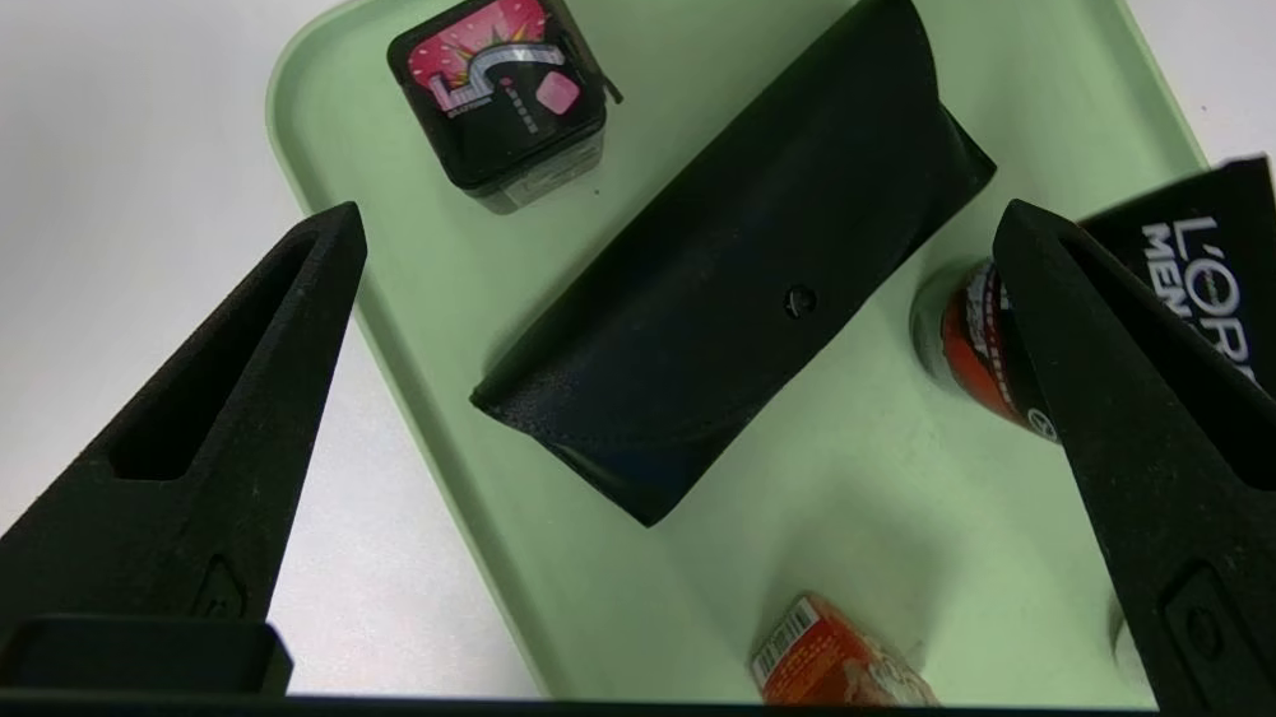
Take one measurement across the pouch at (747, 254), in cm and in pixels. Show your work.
Physical size ≈ 6.7 cm
Edges: (671, 181), (833, 338)
Size in the image = √((833 - 671)² + (338 - 181)²) = 226 px
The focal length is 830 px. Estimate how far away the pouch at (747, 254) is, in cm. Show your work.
Depth = focal length × physical size / size in the image = 830 × 6.7 / 226 = 24.6 cm
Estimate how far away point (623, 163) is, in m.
0.276
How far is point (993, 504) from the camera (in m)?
0.274
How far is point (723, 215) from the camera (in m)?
0.238
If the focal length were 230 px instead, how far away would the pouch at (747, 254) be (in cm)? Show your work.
Depth = focal length × physical size / size in the image = 230 × 6.7 / 226 = 6.8 cm
